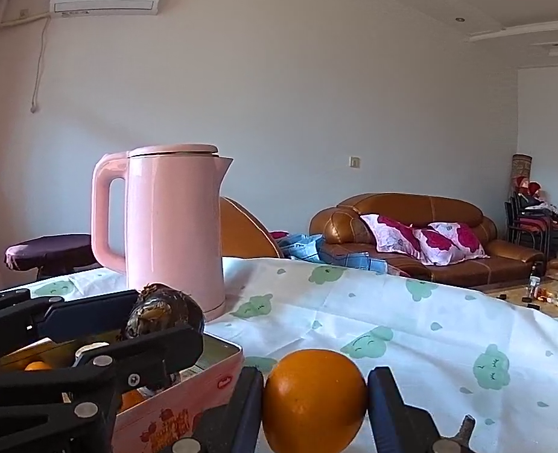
depth reading for the spot at pixel (526, 196): 11 ft
the tin seen at (212, 379)-the spot at pixel (542, 2) closer to camera: the tin seen at (212, 379)
farther one between the spot at pixel (272, 299) and the tablecloth seen at (519, 409): the spot at pixel (272, 299)
lens-to-spot at pixel (49, 268) distance: 6 ft
